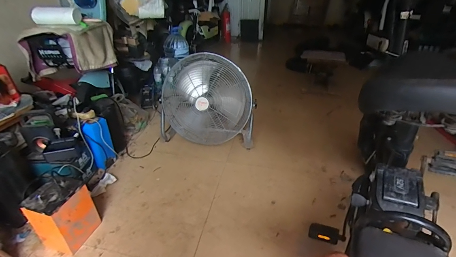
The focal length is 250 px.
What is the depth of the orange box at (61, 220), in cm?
94.2
